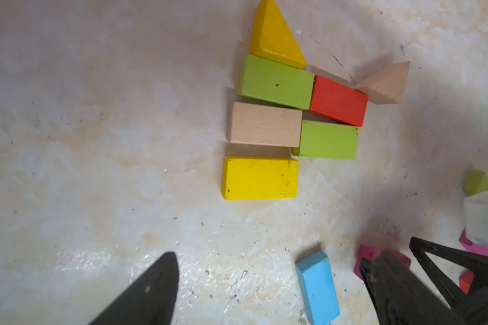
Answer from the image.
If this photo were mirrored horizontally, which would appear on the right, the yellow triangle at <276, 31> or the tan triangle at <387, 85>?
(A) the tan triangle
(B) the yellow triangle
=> (B) the yellow triangle
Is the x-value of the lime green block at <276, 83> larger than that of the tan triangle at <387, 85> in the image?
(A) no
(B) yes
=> (A) no
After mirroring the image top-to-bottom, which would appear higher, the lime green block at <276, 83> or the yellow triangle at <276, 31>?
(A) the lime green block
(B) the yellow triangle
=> (A) the lime green block
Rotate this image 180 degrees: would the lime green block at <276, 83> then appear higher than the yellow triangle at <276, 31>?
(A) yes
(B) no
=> (A) yes
